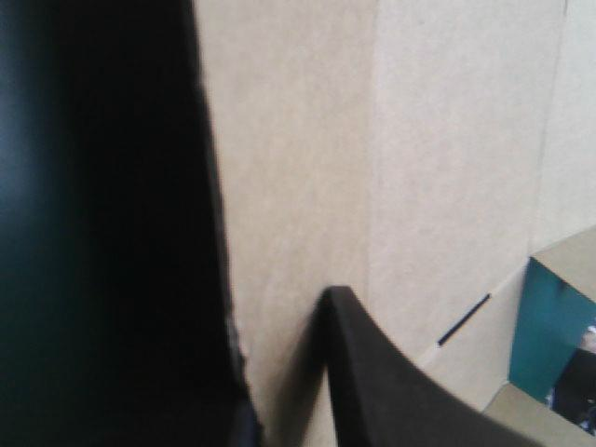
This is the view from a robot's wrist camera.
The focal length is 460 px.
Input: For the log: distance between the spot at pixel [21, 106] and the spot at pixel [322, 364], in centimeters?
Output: About 8.2 centimeters apart.
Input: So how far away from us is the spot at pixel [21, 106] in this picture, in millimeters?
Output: About 76 millimeters.
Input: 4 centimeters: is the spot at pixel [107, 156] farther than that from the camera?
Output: Yes
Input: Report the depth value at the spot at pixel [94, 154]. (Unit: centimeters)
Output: 8.4 centimeters, roughly.
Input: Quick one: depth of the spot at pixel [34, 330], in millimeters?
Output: Estimated at 83 millimeters.
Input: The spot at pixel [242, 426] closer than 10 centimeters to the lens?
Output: Yes
